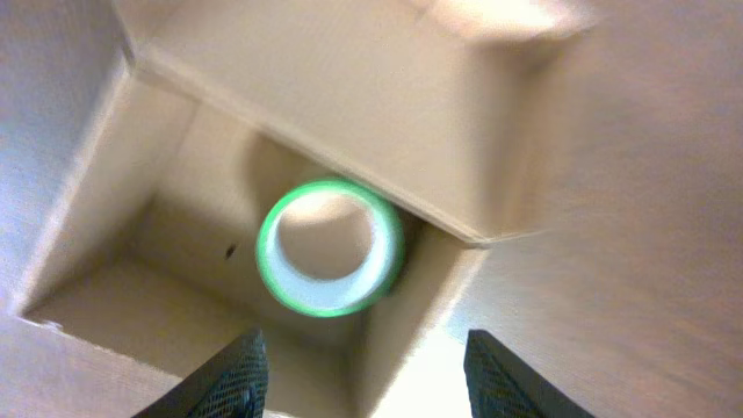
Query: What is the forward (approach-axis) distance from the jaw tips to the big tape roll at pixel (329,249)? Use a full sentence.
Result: Measured along the approach axis, the fingertips are short of the big tape roll at pixel (329,249) by 19.2 cm.
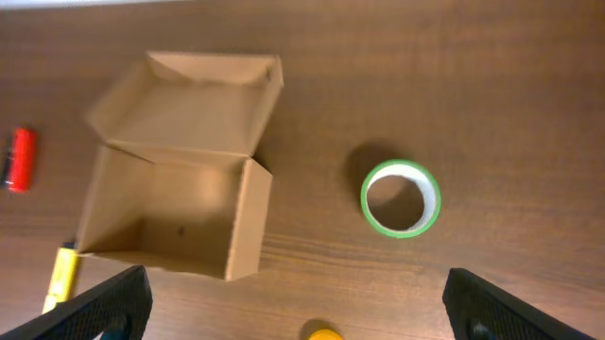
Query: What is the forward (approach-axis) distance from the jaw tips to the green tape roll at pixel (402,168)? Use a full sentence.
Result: Measured along the approach axis, the fingertips are short of the green tape roll at pixel (402,168) by 26.8 cm.
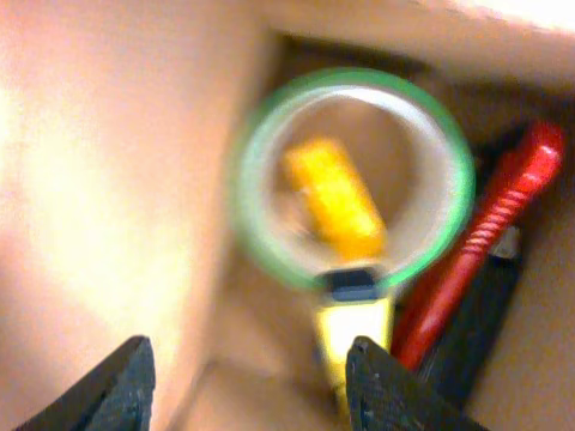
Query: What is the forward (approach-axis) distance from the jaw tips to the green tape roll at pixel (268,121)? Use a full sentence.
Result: Measured along the approach axis, the fingertips are short of the green tape roll at pixel (268,121) by 8.8 cm.
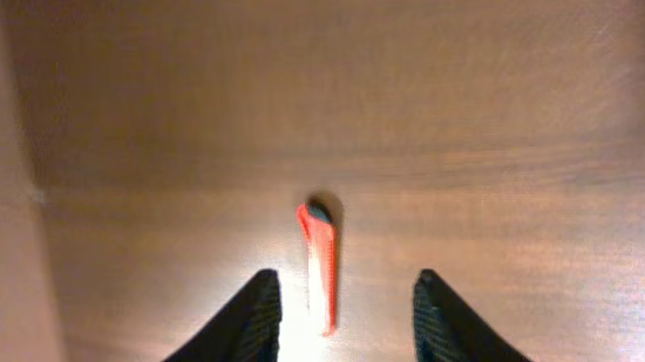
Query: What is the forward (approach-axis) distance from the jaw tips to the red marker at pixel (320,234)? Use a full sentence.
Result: Measured along the approach axis, the fingertips are short of the red marker at pixel (320,234) by 23.8 cm.
